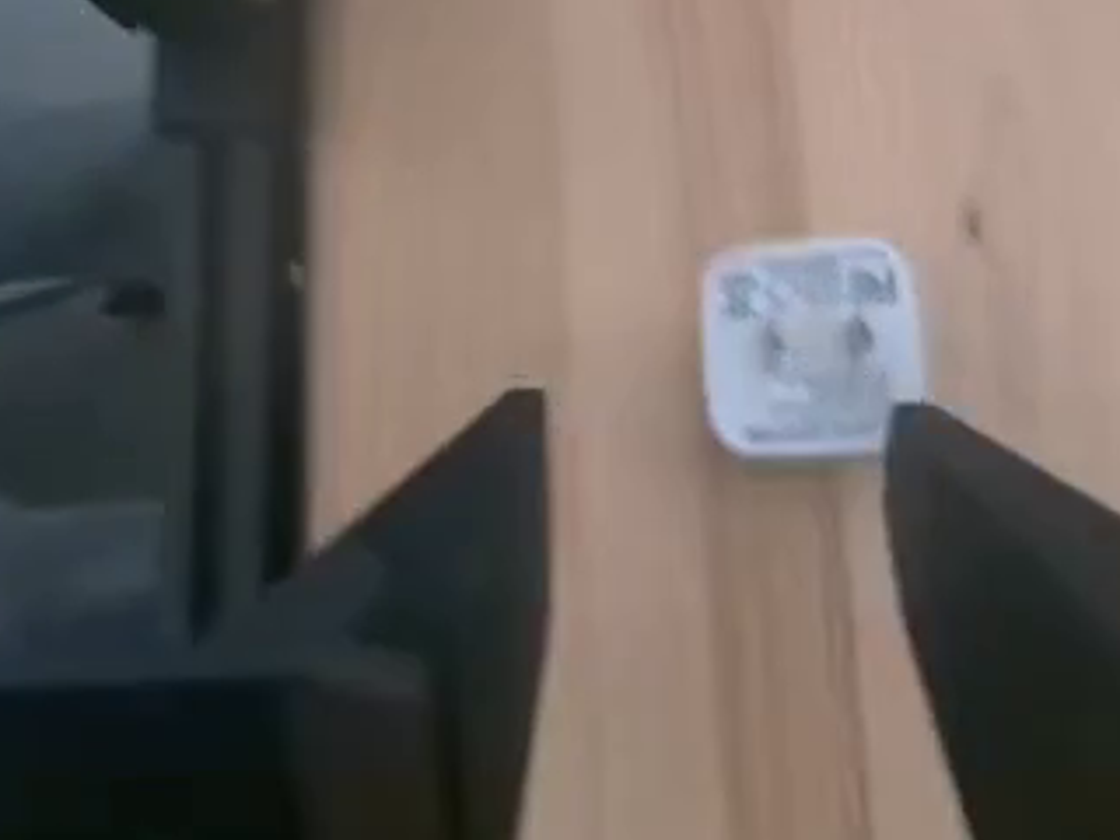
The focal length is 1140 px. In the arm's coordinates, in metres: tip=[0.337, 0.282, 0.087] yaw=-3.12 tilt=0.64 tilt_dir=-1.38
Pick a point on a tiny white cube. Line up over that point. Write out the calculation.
Tiny white cube: at (813, 344)
Going straight down, the gripper lands at: (764, 527)
Error right in the picture ≈ 0.009 m
Error up in the picture ≈ 0.024 m
Picture right, in the arm's axes = (cos(yaw), sin(yaw)) = (cos(-3.12), sin(-3.12)) = (-1.000, -0.022)
Picture up, in the arm's axes = (-sin(yaw), cos(yaw)) = (0.022, -1.000)
Move = error right * picture right + error up * picture up = 0.009 * (-1.000, -0.022) + 0.024 * (0.022, -1.000) = (-0.008, -0.024) m
Goal = tip + move = (0.337, 0.282) + (-0.008, -0.024) = (0.329, 0.258) m
Length of the move = sqrt((-0.008)^2 + (-0.024)^2) = 0.025 m
Lined up already (within 0.02 m)? 0.025 >= 0.02, so no
